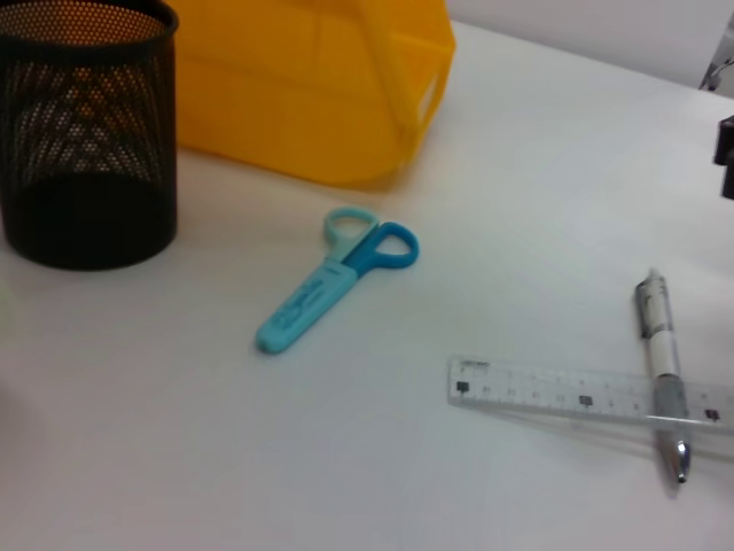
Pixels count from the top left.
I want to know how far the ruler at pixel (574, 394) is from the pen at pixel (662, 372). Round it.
4 centimeters.

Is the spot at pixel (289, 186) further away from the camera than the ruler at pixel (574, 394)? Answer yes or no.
Yes.

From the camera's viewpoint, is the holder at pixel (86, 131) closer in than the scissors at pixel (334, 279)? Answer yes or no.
Yes.

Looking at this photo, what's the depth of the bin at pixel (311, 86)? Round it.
38 centimeters.

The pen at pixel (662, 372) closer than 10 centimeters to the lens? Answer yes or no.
No.

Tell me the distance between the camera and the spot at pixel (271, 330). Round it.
30 centimeters.

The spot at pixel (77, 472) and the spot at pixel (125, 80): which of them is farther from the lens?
The spot at pixel (125, 80).

